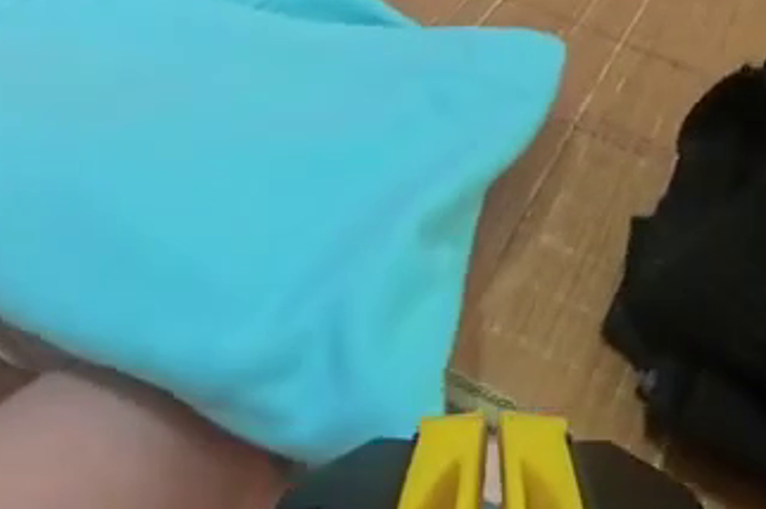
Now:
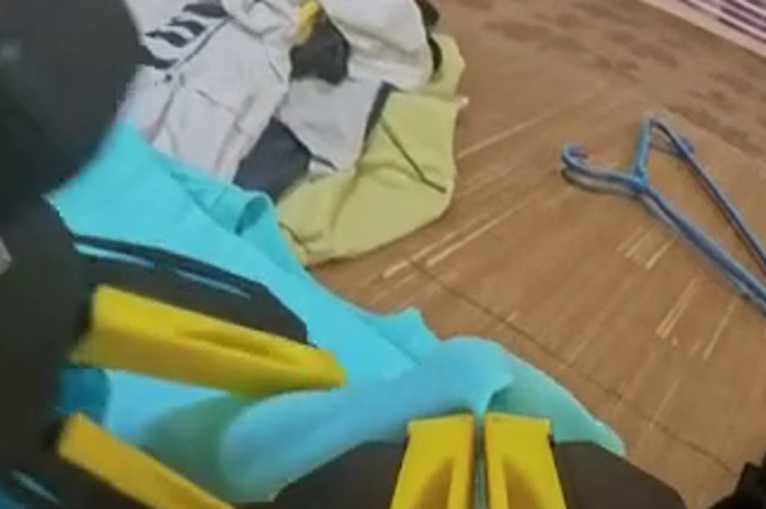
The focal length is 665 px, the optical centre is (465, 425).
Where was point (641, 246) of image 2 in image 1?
out of view
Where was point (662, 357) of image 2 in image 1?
out of view
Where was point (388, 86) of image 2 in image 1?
out of view
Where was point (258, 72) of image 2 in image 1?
out of view
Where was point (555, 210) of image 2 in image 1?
out of view
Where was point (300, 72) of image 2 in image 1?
out of view
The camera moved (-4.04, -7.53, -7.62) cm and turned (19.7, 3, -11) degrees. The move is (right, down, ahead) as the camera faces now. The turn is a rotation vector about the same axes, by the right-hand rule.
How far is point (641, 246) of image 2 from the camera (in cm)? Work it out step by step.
In image 1: out of view, so can't triangulate
Depth ≈ 68.2 cm
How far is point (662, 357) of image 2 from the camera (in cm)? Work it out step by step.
In image 1: out of view, so can't triangulate
Depth ≈ 56.4 cm
